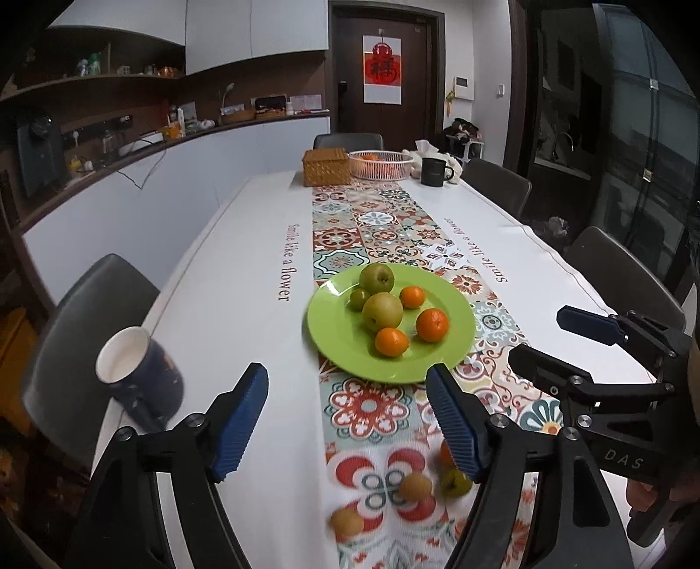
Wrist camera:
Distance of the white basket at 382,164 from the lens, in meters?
0.836
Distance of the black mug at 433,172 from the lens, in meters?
0.821
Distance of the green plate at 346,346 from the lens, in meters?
0.309
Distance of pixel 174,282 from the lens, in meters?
0.440
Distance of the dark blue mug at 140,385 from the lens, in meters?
0.194
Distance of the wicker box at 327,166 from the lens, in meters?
0.802
